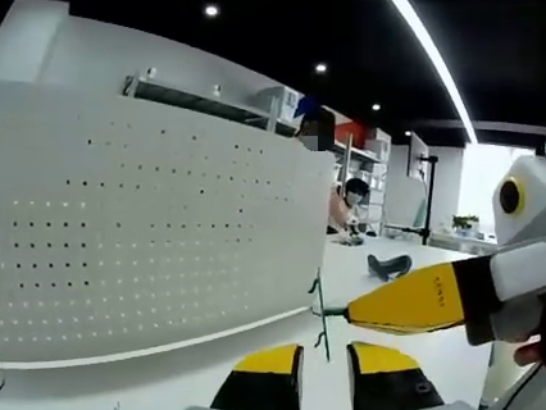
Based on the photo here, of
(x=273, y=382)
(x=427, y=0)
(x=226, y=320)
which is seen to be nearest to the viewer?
(x=273, y=382)

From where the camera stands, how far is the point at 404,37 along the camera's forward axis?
244.7 centimetres

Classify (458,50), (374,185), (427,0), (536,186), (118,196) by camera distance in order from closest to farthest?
(536,186) < (118,196) < (427,0) < (458,50) < (374,185)

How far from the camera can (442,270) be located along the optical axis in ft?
0.301

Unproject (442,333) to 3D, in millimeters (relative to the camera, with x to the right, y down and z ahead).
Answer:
(365, 287, 462)

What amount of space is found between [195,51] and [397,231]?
9.554 ft

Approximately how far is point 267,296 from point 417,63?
12.033 feet

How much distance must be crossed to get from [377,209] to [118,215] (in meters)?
5.037

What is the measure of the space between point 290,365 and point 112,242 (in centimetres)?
32.0

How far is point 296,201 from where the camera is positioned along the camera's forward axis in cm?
54.4

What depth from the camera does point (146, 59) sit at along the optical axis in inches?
91.97

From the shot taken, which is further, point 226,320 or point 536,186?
point 226,320

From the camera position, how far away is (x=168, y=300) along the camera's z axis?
1.240 ft

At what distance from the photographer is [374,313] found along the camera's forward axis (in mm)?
100

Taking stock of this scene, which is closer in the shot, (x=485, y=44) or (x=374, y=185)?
(x=485, y=44)

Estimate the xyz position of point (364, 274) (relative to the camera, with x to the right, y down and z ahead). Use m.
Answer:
(0.335, 0.260, 0.939)

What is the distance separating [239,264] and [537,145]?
6099 mm

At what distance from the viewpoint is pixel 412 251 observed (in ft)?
4.803

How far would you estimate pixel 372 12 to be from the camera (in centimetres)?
216.6

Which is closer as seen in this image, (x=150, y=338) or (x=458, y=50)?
(x=150, y=338)

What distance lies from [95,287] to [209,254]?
0.192 meters

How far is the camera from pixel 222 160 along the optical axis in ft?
1.374

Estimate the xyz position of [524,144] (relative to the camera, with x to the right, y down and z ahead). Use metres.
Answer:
(5.042, -1.371, 3.640)
